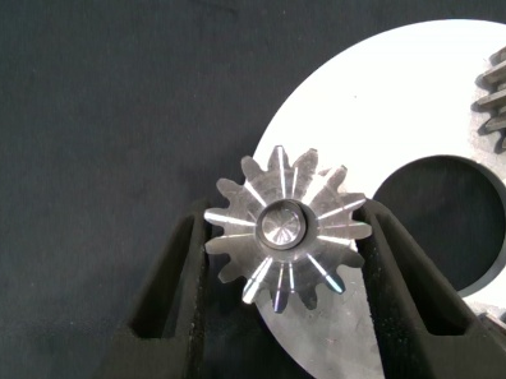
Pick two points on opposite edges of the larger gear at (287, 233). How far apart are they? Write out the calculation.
Physical size ≈ 3.6 cm
Edges: (284, 150), (290, 296)
Size in pixels = sqrt((290 - 284)^2 + (296 - 150)^2) = 146 px
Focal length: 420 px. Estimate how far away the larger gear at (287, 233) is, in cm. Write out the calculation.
Distance from the camera = focal length * physical size / size in pixels = 420 * 3.6 / 146 = 10.4 cm
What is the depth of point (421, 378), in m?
0.073
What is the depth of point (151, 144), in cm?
15.5
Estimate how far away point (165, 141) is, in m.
0.154
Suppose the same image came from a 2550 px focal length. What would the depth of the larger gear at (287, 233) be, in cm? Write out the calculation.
Distance from the camera = focal length * physical size / size in pixels = 2550 * 3.6 / 146 = 62.9 cm
